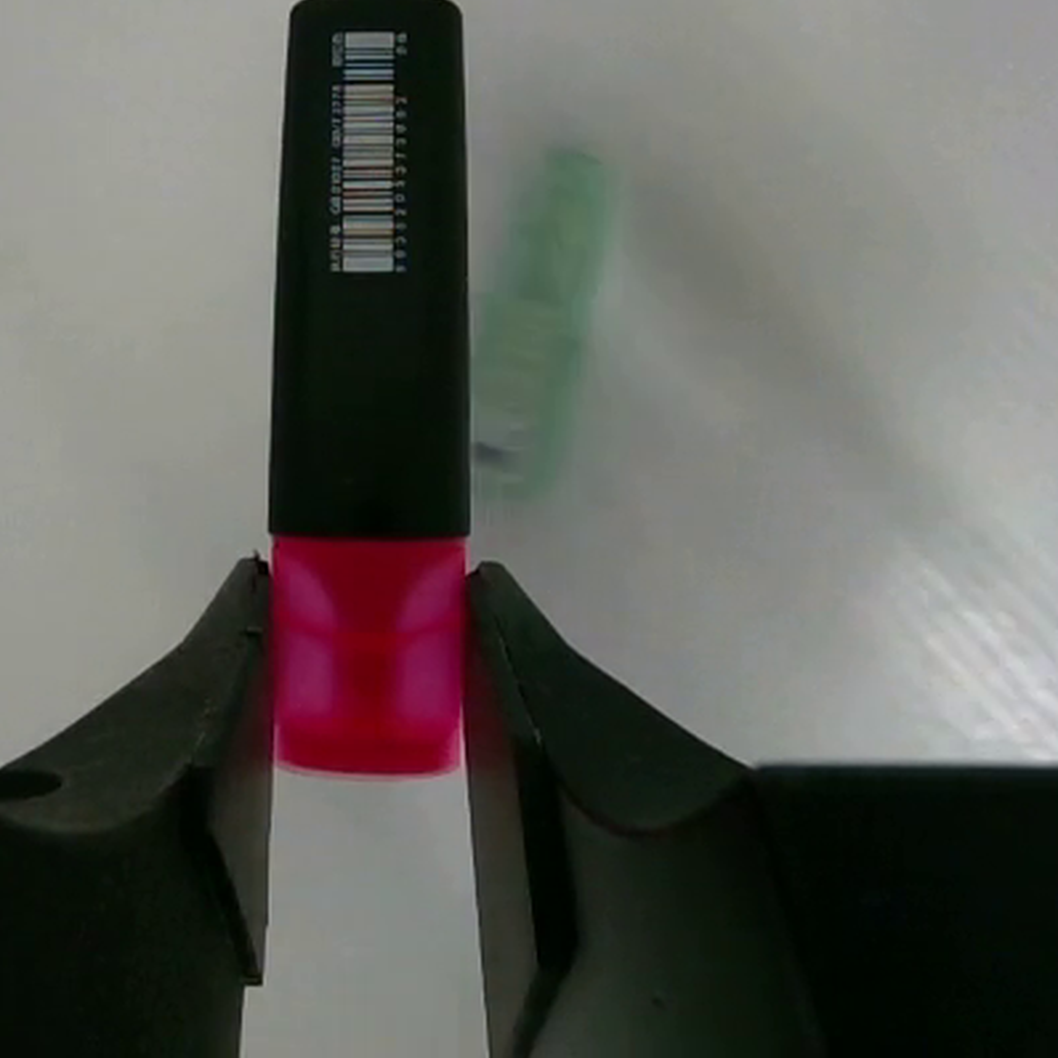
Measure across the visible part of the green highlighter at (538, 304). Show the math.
True span: about 8.5 cm
Edges: (500, 498), (569, 149)
Apparent span = sqrt((569 - 500)^2 + (498 - 149)^2) = 356 px
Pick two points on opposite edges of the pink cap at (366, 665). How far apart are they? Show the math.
True span: about 3.0 cm
Edges: (365, 775), (369, 541)
Apparent span = sqrt((369 - 365)^2 + (775 - 541)^2) = 234 px
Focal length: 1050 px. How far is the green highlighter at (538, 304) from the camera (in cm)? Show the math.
Distance = focal length * true span / apparent span = 1050 * 8.5 / 356 = 25.1 cm
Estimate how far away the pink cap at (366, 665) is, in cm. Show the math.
Distance = focal length * true span / apparent span = 1050 * 3.0 / 234 = 13.5 cm
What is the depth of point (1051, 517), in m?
0.22
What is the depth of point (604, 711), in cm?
9.1
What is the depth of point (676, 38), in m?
0.24
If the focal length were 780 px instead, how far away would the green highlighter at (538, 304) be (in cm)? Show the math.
Distance = focal length * true span / apparent span = 780 * 8.5 / 356 = 18.6 cm
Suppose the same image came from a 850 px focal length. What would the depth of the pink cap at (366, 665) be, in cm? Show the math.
Distance = focal length * true span / apparent span = 850 * 3.0 / 234 = 10.9 cm
